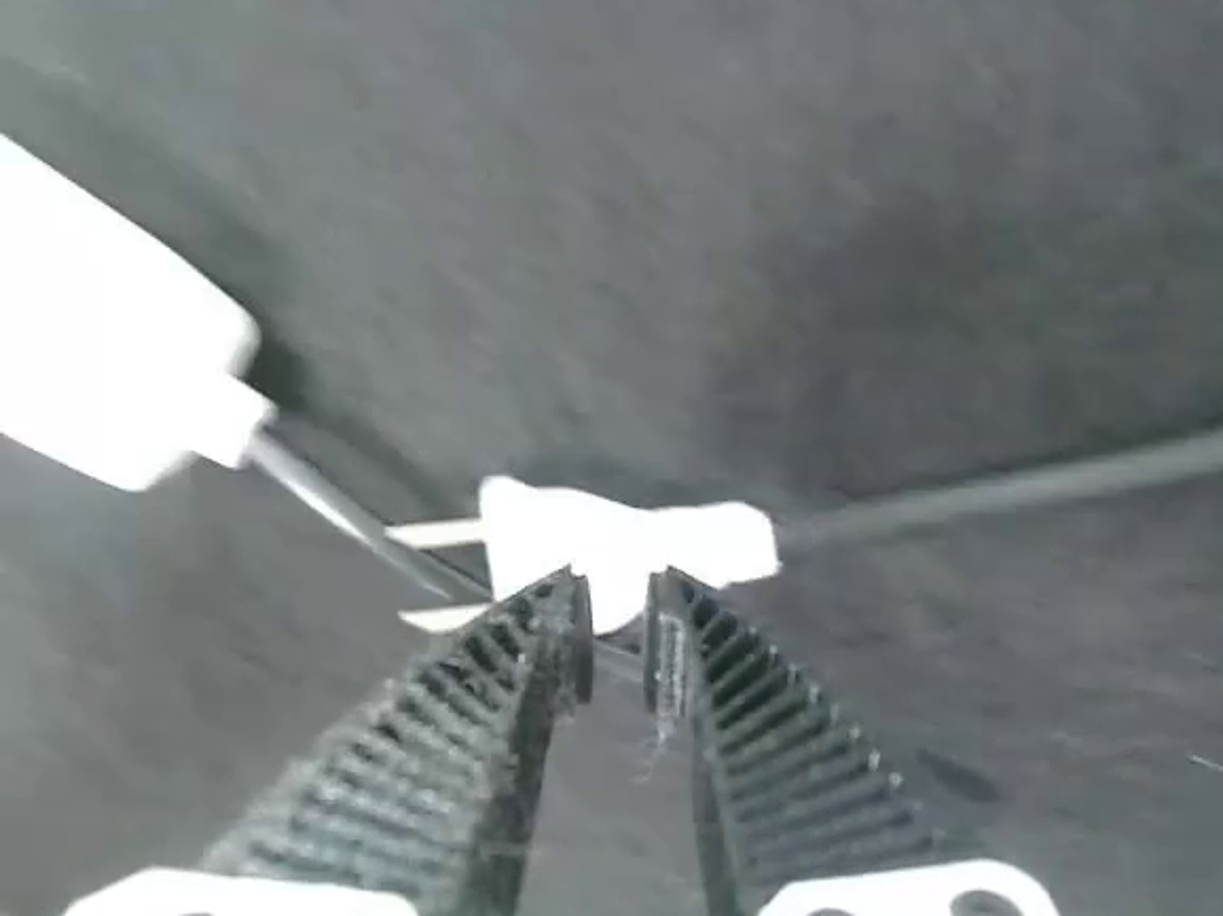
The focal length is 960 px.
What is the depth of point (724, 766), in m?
0.093
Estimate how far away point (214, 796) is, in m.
0.179
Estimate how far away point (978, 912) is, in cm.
7.7
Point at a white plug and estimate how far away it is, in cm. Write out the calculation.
Pixel: (534, 532)
Opposite edges: (391, 537), (760, 577)
Apparent span = √((760 - 391)² + (577 - 537)²) = 371 px
Actual span ≈ 5.9 cm
Distance = focal length · actual span / apparent span = 960 · 5.9 / 371 = 15.3 cm
